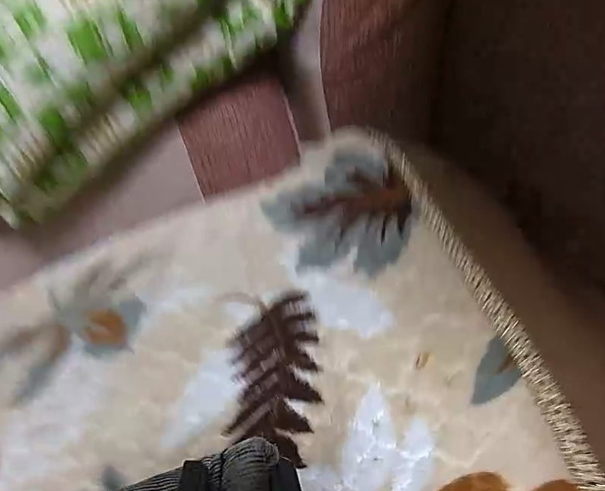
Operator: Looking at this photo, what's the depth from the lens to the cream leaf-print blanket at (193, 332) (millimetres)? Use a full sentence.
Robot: The estimated depth of the cream leaf-print blanket at (193, 332) from the camera is 308 millimeters.
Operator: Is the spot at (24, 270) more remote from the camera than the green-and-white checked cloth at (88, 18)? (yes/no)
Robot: Yes
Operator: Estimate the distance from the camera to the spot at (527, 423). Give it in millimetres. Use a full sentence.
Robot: The depth of the spot at (527, 423) is 217 millimeters.
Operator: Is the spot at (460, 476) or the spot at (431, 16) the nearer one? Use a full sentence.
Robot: Of the spot at (460, 476) and the spot at (431, 16), the one in front from the camera's view is the spot at (460, 476).
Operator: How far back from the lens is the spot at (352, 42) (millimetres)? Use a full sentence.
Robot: The distance between the camera and the spot at (352, 42) comes out to 450 millimeters.
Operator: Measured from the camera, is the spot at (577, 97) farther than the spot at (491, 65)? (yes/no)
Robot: No
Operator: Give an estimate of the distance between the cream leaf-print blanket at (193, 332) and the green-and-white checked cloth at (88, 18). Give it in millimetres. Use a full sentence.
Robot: From the cream leaf-print blanket at (193, 332) to the green-and-white checked cloth at (88, 18) it is 256 millimeters.
